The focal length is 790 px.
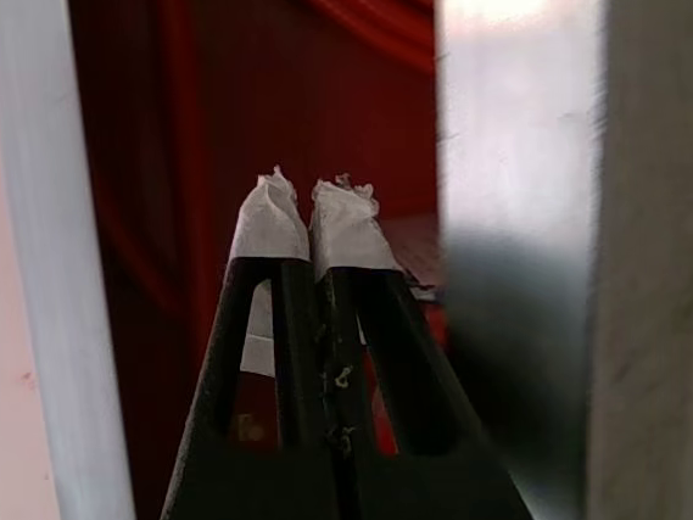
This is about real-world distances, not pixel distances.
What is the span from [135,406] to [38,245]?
148mm

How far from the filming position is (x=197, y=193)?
44.2cm

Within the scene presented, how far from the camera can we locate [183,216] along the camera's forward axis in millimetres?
441

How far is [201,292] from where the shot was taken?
1.469 ft

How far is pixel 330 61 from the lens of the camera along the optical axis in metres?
0.503

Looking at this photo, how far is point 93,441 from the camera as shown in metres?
0.366

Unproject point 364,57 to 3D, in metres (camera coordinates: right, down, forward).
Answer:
(0.011, -0.128, 0.507)

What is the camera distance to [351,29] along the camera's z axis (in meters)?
0.461

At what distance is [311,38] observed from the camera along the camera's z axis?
1.627 ft

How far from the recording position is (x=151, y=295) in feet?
1.470

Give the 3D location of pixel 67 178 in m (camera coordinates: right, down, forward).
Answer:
(-0.120, -0.035, 0.331)

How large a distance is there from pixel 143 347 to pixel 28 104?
177 millimetres

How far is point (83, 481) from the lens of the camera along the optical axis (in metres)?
0.370

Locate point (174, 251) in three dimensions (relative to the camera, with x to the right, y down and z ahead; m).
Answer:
(-0.099, -0.005, 0.449)
